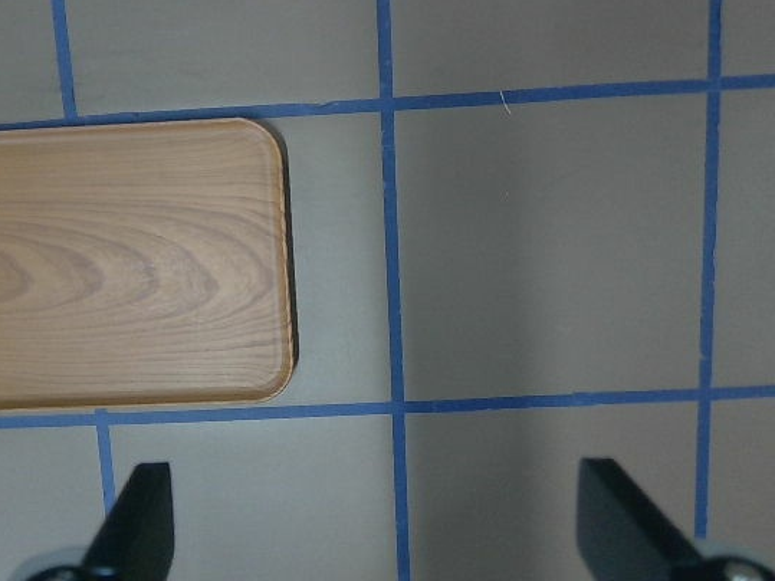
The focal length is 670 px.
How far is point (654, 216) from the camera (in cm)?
51.0
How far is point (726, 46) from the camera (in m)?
0.492
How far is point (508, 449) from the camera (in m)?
0.540
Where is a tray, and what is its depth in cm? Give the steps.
Position in the image: (99, 265)
Edge pixels: (84, 126), (97, 405)
Span in pixels = √((97 − 84)² + (405 − 126)²) = 279 px
Physical span ≈ 22.5 cm
Depth = focal length × physical span / span in pixels = 670 × 22.5 / 279 = 54.0 cm
